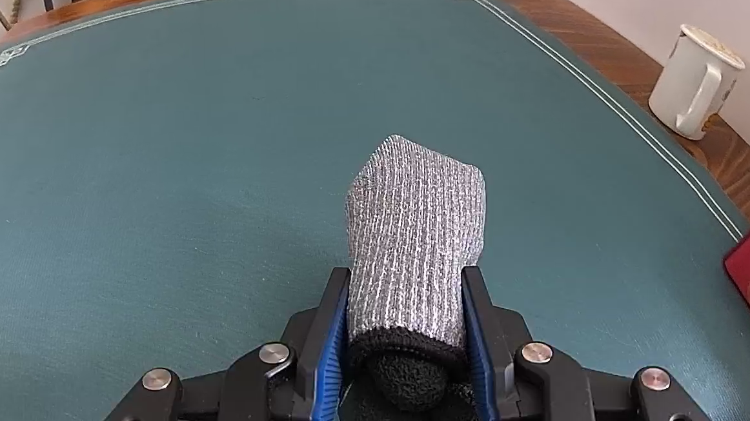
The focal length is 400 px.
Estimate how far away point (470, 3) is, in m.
0.490
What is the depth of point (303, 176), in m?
0.224
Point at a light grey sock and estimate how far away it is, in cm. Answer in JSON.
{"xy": [416, 205], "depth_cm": 12.4}
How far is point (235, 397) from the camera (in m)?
0.062
